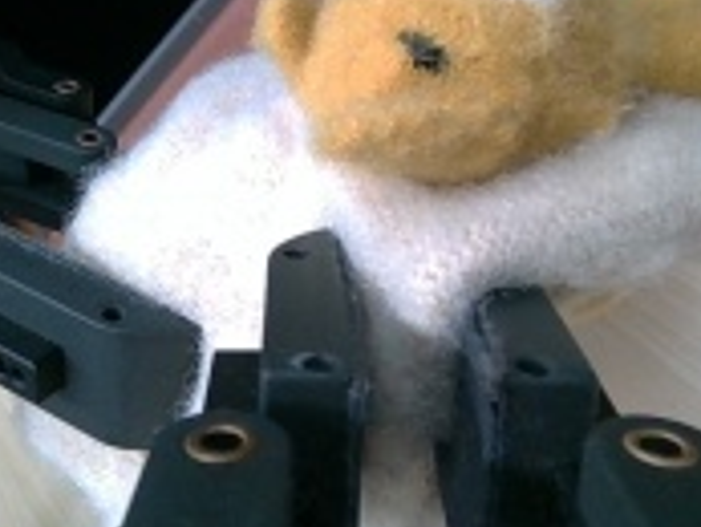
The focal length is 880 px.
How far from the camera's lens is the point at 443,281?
0.096 metres

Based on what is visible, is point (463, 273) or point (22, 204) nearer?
point (463, 273)

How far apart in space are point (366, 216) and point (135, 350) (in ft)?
0.115

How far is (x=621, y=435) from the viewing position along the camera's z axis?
0.071 meters

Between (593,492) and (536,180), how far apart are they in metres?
0.044

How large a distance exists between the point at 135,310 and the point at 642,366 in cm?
22.9

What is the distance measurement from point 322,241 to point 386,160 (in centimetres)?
1.3

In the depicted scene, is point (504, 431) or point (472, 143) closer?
point (504, 431)

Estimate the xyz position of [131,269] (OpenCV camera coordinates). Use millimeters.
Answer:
(-33, 1, 131)

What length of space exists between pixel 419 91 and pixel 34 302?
63mm

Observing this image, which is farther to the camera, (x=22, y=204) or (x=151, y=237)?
(x=22, y=204)

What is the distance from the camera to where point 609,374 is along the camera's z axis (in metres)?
0.309

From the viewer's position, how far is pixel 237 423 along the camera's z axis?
0.070m

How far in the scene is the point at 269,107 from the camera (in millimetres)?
127

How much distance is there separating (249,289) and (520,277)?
0.038 meters

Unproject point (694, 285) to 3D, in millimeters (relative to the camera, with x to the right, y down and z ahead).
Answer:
(117, 7, 308)

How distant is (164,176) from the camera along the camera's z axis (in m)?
0.131

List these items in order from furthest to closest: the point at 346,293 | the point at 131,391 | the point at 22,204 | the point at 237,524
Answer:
1. the point at 22,204
2. the point at 131,391
3. the point at 346,293
4. the point at 237,524

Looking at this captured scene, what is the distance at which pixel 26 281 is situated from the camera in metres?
0.124

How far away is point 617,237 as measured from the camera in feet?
0.332

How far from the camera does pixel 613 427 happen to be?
7.2cm

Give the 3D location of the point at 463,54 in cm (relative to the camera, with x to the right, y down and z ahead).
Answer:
(1.3, -2.4, 9.9)

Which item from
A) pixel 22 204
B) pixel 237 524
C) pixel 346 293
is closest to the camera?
pixel 237 524
